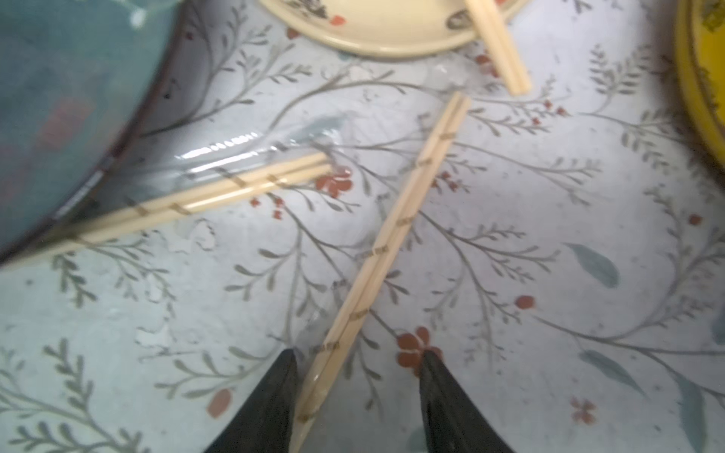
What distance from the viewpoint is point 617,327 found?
0.107m

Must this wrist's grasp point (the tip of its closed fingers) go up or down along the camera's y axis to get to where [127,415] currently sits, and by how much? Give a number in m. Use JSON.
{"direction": "down", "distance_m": 0.017}

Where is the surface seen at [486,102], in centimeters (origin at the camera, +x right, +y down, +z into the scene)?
(5.8, -5.1, 11.6)

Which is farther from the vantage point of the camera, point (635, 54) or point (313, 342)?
point (635, 54)

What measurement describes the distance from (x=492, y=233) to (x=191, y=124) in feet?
0.445

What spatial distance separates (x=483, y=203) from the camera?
111 millimetres

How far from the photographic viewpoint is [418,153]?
4.39 inches

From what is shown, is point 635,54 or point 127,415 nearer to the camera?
point 127,415

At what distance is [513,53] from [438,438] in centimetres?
12.2

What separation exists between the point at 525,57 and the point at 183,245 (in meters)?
0.172

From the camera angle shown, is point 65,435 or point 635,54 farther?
point 635,54

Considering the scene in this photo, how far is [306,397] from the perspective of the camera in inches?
3.84

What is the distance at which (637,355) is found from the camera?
0.349 feet

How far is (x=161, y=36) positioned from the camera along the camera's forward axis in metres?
0.085

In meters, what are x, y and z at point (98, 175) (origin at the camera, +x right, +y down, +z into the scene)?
(-0.082, -0.013, 0.079)

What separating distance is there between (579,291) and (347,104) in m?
0.126

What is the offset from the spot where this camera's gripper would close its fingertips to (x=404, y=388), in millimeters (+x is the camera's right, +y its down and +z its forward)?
(17, 11, 5)

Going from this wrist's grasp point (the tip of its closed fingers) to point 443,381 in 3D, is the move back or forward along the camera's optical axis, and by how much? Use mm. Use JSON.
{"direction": "back", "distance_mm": 19}

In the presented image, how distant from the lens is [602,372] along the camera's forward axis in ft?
0.344

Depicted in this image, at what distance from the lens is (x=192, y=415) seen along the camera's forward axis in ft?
0.313

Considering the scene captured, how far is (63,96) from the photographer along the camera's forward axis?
0.313 ft

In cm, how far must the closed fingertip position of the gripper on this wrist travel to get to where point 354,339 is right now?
0.9

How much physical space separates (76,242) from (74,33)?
0.077m

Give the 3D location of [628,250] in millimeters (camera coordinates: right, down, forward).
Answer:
(119, 12, 111)

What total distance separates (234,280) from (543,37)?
0.175 m
